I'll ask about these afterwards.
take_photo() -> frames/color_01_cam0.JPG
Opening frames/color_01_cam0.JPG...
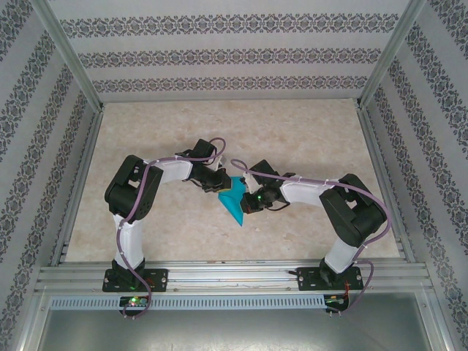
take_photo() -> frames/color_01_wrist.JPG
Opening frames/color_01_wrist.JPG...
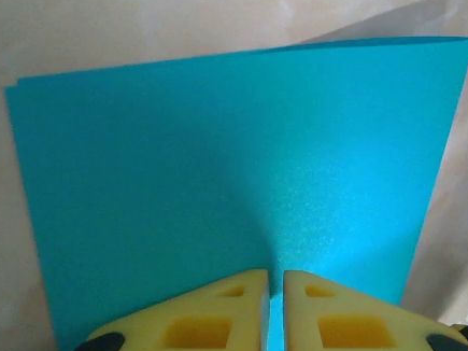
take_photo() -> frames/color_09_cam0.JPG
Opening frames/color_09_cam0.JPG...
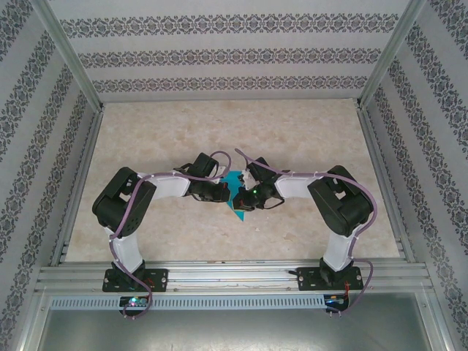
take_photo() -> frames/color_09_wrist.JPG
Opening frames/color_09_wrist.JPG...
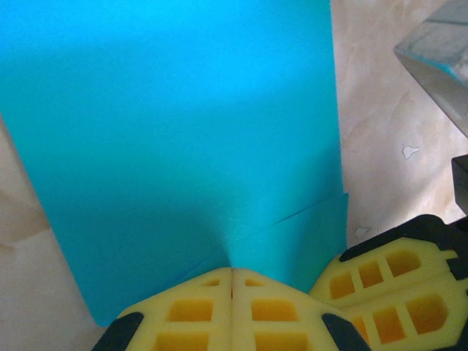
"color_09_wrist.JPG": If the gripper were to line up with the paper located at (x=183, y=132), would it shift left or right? left
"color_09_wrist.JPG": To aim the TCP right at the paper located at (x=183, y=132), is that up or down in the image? up
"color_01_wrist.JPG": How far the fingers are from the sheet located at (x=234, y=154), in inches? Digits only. 1.5
